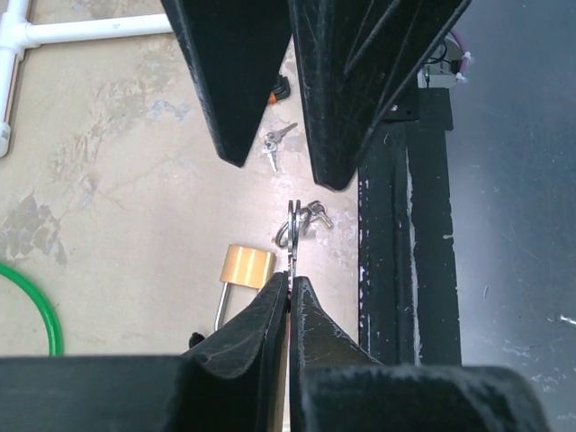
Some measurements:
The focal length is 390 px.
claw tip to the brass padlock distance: 31.0 centimeters
